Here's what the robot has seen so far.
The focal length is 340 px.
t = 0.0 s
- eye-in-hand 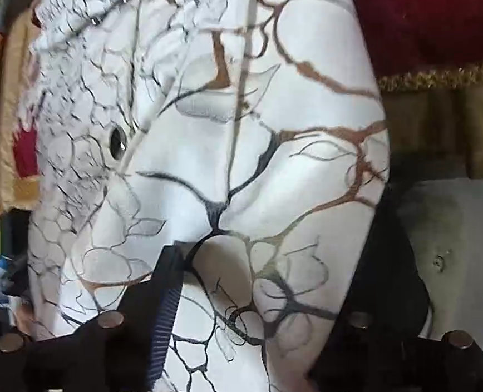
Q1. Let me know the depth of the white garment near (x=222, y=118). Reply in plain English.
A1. About 11 cm from the camera.

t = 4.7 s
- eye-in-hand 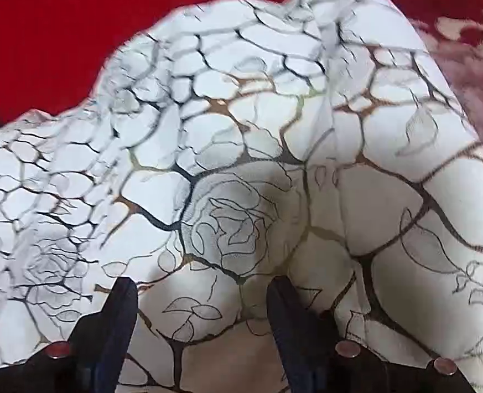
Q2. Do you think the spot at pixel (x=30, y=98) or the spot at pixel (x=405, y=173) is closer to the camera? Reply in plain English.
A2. The spot at pixel (x=405, y=173), by the look of it.

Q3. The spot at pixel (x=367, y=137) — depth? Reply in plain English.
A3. Somewhere near 12 cm.

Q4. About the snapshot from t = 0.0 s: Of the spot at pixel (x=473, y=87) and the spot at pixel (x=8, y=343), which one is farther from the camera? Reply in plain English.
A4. the spot at pixel (x=473, y=87)

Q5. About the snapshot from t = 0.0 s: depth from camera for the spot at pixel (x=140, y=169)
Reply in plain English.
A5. Somewhere near 13 cm.

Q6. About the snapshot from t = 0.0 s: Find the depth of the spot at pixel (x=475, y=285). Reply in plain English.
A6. The depth is 36 cm.

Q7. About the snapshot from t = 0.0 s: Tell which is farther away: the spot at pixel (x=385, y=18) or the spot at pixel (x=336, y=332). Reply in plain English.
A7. My answer is the spot at pixel (x=385, y=18).

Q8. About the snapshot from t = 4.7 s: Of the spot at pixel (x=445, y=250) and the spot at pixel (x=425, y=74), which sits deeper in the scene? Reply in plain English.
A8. The spot at pixel (x=425, y=74).

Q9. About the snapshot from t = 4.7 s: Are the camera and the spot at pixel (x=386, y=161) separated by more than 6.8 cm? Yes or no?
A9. yes

